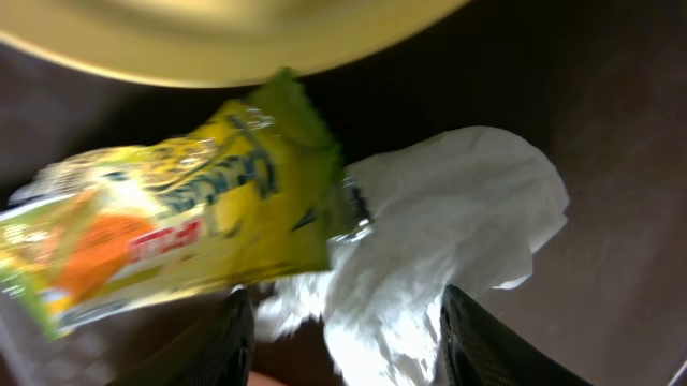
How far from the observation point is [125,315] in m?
0.13

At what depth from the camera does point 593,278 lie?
116 mm

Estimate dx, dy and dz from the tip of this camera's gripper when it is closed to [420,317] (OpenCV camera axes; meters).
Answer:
(0.022, 0.000, 0.001)

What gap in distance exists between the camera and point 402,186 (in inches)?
3.73

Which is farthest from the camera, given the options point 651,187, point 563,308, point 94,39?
point 563,308

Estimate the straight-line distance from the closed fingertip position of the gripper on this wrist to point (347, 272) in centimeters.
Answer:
1.3

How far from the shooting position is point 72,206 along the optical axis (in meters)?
0.10

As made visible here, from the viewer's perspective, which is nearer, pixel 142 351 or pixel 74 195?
pixel 74 195

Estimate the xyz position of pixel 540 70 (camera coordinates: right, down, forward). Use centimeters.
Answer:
(5.2, -3.1, 8.9)

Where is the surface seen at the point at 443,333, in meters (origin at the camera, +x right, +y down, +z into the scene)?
(0.027, 0.037, 0.091)

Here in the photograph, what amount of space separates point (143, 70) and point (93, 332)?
0.378 feet

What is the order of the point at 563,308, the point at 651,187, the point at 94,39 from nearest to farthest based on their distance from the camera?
the point at 94,39, the point at 651,187, the point at 563,308

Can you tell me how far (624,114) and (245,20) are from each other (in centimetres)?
10.2

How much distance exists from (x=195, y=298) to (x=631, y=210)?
0.15 metres

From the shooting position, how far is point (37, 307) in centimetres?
12.1

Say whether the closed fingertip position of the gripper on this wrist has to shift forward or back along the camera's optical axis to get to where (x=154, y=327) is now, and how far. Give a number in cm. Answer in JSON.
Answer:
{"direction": "forward", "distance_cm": 4.1}

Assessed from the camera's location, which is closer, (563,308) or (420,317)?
(420,317)

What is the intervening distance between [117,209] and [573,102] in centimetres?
13.1

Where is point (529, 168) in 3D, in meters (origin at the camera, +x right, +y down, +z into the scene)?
(0.051, -0.006, 0.093)

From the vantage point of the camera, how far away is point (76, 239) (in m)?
0.11

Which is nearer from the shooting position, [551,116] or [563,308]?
[551,116]

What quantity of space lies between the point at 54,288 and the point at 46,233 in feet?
0.08

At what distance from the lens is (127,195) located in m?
0.10

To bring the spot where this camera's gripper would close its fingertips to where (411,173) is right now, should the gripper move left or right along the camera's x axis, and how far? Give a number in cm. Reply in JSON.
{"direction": "right", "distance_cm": 2.0}

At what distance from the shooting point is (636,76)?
89 mm

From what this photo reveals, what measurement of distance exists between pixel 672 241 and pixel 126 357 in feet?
0.67

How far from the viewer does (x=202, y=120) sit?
10.0cm
